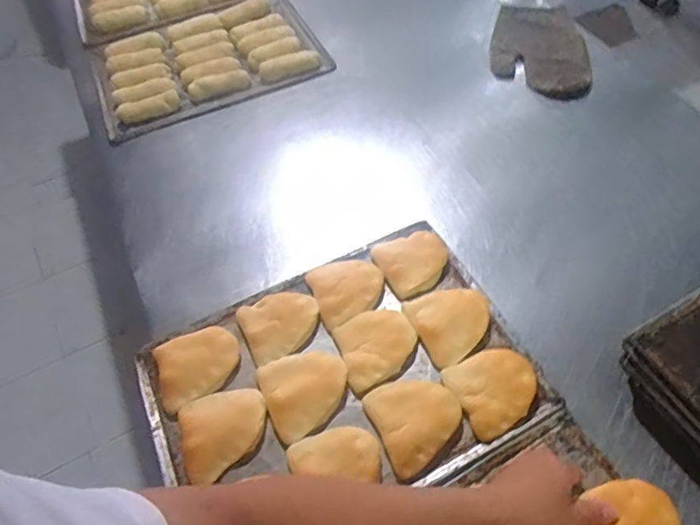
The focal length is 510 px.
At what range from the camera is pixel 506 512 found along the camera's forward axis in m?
0.430

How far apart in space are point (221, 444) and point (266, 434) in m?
0.058

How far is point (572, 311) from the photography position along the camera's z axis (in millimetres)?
659

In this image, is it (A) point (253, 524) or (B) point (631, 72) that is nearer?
(A) point (253, 524)

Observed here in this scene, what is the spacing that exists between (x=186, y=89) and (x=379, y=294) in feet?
2.078

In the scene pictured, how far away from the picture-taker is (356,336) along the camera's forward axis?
656 mm

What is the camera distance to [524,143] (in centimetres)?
85.8

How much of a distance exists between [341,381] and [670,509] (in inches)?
14.07

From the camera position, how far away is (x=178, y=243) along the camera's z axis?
0.807 meters

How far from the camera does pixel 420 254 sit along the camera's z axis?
28.07 inches

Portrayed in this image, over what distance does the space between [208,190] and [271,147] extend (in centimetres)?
13.7

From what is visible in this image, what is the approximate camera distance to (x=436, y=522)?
1.331 ft

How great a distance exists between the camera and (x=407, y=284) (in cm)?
68.9

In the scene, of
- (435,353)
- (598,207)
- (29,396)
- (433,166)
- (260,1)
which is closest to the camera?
(435,353)

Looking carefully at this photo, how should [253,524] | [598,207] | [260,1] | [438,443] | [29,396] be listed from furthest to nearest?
[29,396]
[260,1]
[598,207]
[438,443]
[253,524]

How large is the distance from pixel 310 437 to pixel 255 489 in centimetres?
21.4

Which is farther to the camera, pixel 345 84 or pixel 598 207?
pixel 345 84

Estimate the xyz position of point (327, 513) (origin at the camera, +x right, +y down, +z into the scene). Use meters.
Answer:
(-0.016, 0.185, 0.382)

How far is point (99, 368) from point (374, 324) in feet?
4.053

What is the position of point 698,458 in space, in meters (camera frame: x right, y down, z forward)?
(0.372, 0.209, 0.528)

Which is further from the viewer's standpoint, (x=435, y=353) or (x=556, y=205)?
(x=556, y=205)

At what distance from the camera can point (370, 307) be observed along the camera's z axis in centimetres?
68.4

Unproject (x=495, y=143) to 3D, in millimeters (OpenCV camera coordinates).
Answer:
(255, -208, 867)
